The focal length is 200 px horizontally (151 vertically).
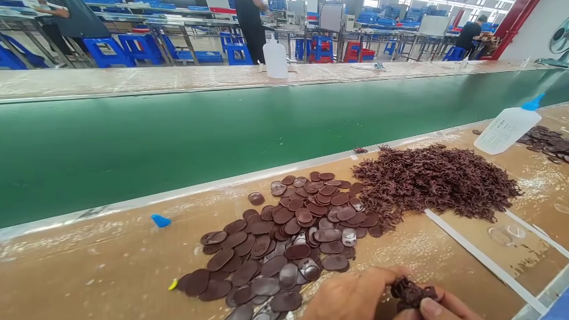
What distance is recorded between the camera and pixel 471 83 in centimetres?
127.7

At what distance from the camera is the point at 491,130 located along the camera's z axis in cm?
39.5

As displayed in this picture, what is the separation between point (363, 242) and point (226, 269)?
0.19 metres

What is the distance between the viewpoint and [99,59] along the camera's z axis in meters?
3.26

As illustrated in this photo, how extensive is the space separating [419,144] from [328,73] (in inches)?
30.58

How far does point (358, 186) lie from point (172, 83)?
88.0 cm

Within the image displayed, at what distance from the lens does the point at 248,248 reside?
12.47 inches

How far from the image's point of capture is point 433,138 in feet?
1.66

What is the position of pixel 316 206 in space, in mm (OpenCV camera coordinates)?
(56, 102, 347)

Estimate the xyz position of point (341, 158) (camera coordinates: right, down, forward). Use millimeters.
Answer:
(132, -3, 463)

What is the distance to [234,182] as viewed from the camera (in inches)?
17.51

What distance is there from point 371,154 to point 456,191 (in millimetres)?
203

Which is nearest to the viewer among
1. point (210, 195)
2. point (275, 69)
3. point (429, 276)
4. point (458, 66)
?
point (429, 276)

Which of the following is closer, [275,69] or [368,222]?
[368,222]

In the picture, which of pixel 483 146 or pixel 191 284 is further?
pixel 483 146

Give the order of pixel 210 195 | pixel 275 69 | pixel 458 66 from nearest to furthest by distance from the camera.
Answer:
pixel 210 195 → pixel 275 69 → pixel 458 66

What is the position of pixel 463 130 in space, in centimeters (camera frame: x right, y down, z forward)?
(55.0, -11.8, 50.9)

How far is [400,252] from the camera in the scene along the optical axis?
0.912 feet

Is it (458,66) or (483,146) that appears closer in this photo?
(483,146)

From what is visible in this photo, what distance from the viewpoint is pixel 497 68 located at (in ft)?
4.08

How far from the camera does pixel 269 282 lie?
278 millimetres

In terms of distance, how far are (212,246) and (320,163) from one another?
10.17 inches

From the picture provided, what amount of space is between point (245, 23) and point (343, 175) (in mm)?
3253
